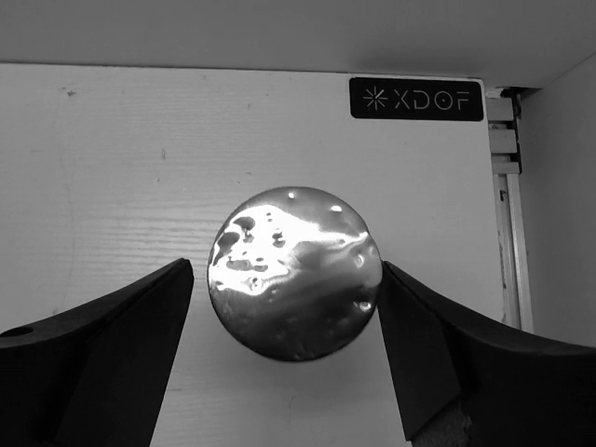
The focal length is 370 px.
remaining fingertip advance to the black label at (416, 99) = 183 millimeters
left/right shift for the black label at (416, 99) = 100 millimeters to the right
